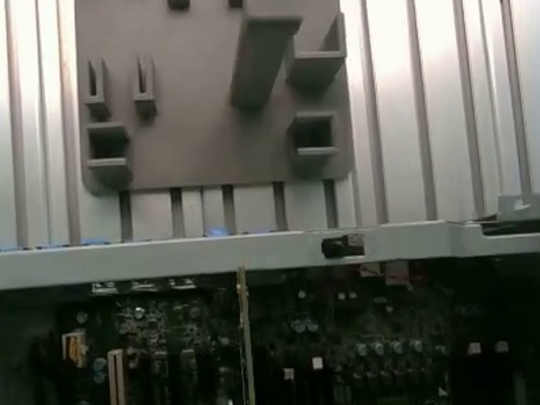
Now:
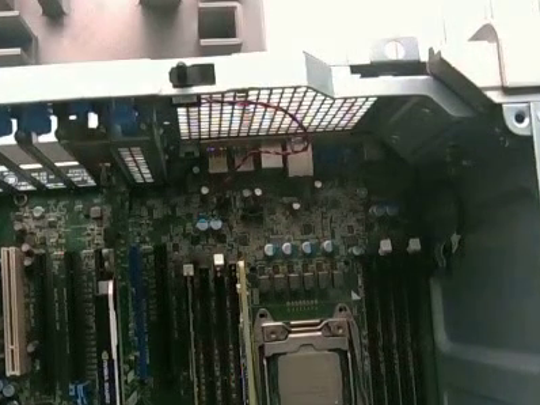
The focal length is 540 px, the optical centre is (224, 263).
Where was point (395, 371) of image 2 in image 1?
out of view
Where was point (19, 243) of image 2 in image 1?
[124, 346]
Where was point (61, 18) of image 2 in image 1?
[154, 117]
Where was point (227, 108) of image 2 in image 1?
hidden
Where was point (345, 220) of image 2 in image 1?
[433, 319]
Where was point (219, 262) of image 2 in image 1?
[318, 366]
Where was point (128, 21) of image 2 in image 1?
[219, 119]
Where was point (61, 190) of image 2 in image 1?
[162, 293]
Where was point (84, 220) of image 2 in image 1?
[184, 321]
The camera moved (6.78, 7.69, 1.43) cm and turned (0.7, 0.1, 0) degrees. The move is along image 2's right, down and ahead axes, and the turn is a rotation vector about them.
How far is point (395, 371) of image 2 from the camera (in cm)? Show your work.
In image 1: out of view, so can't triangulate
Estimated depth ≈ 37.5 cm
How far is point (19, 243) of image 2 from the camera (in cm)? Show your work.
In image 1: (124, 346)
Lens distortion: small
Corrected for the turn = (124, 346) rotated by (-0.7, -0.1, 0) degrees = (123, 353)
Parallax in y = 353 - 243 = 110 px
Pixels from centre = 353 - 263 = 90 px
Depth = (focal length × move down - pixels from centre × move ahead) / parallax = (540 × 7.69 - 90 × 1.43) / 110 = (4152.6 - 128.7) / 110 = 4023.9 / 110 = 36.6 cm
